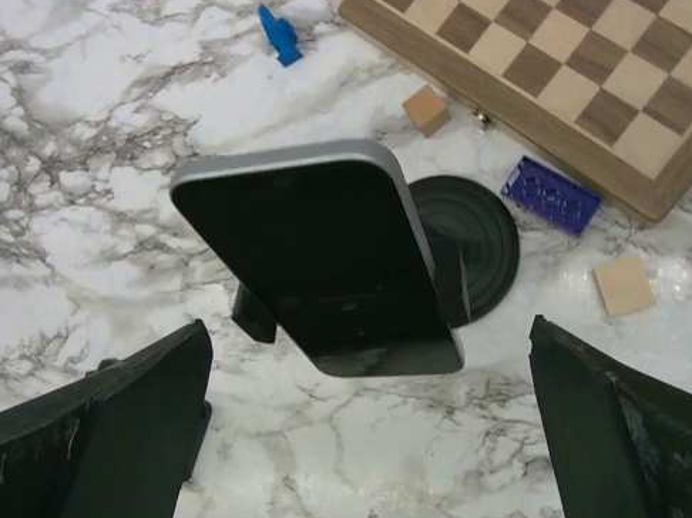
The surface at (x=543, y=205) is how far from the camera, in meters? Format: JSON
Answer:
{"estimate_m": 0.384}
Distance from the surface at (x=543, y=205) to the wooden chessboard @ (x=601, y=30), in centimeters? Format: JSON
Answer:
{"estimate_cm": 12.5}
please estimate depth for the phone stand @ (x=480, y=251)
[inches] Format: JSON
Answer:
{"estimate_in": 15.2}
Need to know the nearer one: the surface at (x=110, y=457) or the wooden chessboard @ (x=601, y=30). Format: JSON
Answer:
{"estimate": "surface at (x=110, y=457)"}
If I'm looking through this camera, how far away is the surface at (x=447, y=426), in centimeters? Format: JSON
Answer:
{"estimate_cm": 39.5}
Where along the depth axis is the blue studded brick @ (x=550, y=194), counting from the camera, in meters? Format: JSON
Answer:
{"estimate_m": 0.384}
